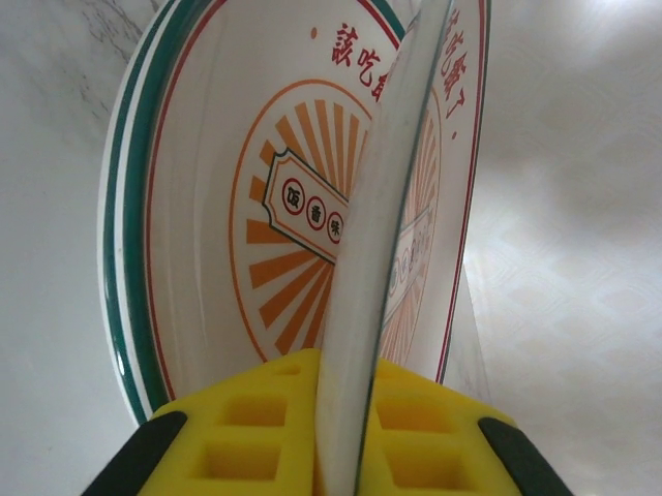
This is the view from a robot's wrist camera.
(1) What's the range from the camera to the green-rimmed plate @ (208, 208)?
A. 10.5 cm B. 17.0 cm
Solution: A
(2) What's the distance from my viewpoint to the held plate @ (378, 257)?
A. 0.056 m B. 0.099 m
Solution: A
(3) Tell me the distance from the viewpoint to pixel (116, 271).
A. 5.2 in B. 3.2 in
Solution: B
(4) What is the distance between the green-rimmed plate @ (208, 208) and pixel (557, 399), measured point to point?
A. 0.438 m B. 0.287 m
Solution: A
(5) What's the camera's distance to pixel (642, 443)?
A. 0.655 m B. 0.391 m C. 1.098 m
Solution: B
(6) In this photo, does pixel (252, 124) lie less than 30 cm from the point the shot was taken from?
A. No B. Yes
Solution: B
